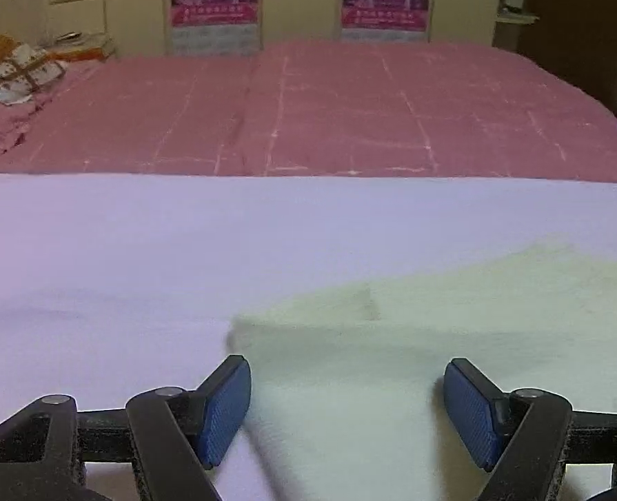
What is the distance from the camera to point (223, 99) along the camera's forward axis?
125.2cm

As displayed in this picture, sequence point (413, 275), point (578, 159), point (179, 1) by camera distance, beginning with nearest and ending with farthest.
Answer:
point (413, 275)
point (578, 159)
point (179, 1)

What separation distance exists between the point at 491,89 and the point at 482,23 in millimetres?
1128

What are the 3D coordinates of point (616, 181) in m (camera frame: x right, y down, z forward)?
(0.582, -0.134, 0.856)

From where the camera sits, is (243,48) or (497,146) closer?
(497,146)

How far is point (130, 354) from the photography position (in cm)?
15.7

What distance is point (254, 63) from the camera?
1530mm

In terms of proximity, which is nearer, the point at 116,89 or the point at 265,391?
the point at 265,391

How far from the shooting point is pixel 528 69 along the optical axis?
1535 millimetres

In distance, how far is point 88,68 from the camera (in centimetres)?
158.2

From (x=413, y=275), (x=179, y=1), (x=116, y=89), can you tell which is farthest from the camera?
(x=179, y=1)

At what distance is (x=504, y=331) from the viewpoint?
0.162 meters

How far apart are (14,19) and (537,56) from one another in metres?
2.717

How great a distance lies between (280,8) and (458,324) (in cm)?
216.8

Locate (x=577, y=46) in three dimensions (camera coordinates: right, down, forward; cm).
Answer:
(162.0, -126.2, 268.9)

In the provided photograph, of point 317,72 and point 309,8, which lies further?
point 309,8

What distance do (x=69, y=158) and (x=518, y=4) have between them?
100.28 inches

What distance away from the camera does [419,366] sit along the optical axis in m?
0.152

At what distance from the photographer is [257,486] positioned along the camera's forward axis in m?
0.126

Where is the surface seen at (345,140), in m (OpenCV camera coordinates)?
(0.067, -0.202, 0.941)

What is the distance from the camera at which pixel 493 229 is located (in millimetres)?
213

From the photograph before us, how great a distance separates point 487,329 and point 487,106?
1126mm

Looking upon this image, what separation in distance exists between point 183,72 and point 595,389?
154.8cm
